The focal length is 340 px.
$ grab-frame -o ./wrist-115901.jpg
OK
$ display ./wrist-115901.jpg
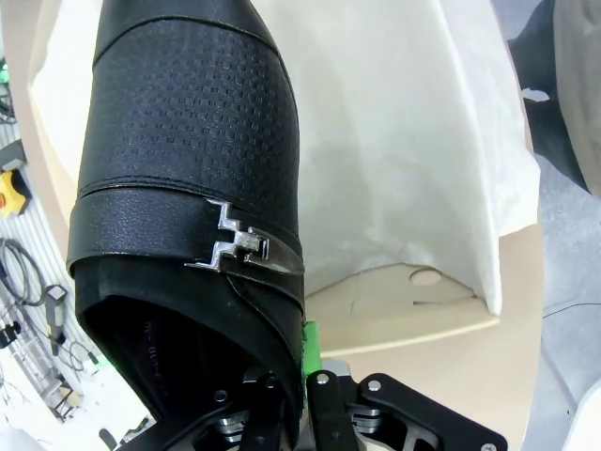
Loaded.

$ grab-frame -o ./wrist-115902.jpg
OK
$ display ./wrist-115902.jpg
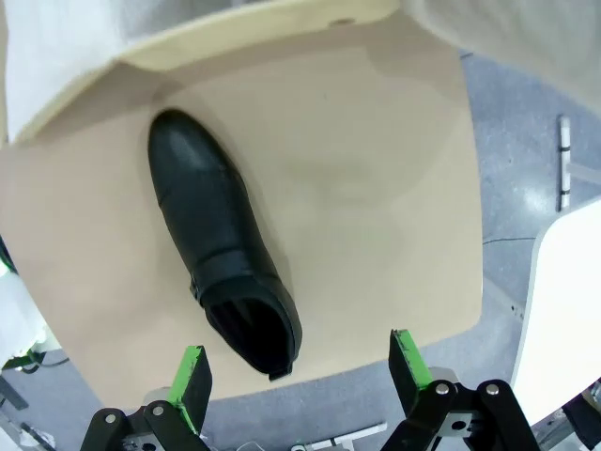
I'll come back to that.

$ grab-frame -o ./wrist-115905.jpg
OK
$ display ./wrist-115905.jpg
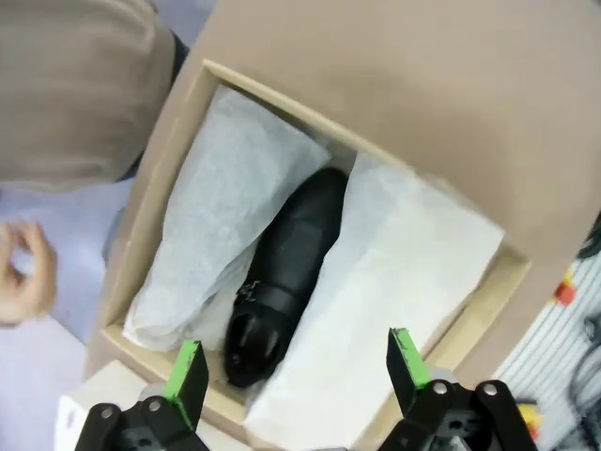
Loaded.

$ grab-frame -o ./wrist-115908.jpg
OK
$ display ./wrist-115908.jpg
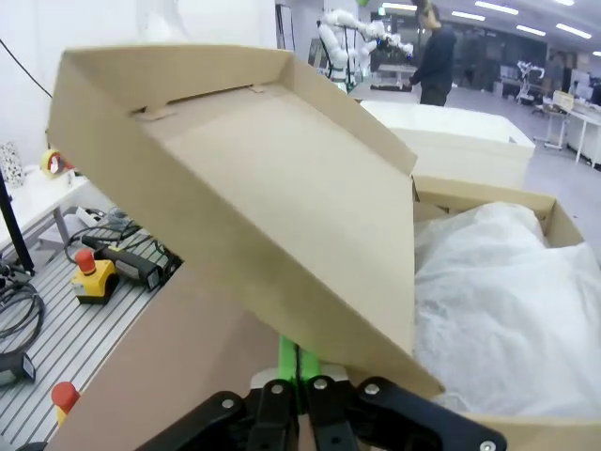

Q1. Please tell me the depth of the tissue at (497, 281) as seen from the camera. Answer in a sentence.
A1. I'd say 25.6 cm.

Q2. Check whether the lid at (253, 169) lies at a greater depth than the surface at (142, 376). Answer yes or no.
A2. No

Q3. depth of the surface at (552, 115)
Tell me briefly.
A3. 423.1 cm or so.

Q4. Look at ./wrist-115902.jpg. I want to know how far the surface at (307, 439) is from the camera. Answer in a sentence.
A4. That's 182.4 cm.

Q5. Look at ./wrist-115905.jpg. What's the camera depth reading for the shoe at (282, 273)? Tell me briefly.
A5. 35.8 cm, roughly.

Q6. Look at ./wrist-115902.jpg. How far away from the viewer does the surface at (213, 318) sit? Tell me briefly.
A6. Approximately 28.4 cm.

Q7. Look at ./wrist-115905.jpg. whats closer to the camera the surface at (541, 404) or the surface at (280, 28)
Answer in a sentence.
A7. The surface at (280, 28) sits closer.

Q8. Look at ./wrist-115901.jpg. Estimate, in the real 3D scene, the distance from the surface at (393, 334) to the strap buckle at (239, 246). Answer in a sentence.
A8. It's about 16.1 cm.

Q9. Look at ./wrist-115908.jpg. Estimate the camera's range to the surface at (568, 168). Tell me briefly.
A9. Close to 343.7 cm.

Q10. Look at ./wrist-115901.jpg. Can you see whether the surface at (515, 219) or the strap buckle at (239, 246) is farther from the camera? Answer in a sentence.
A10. The surface at (515, 219) is more distant.

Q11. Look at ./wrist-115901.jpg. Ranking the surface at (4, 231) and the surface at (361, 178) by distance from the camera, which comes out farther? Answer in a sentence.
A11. It's the surface at (4, 231).

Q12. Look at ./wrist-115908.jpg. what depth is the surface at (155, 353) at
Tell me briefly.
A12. Somewhere near 34.2 cm.

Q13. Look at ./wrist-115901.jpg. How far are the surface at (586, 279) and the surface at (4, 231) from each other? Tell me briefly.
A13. Roughly 207.6 cm.

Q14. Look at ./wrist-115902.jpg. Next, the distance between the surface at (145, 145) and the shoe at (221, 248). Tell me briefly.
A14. About 14.2 cm, straight-line.

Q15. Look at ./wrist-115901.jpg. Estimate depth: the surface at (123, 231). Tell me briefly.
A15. 8.3 cm, roughly.

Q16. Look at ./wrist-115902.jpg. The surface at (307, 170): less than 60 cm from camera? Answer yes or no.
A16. Yes

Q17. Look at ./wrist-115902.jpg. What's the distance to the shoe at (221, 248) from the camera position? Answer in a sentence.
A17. It's about 27.3 cm away.

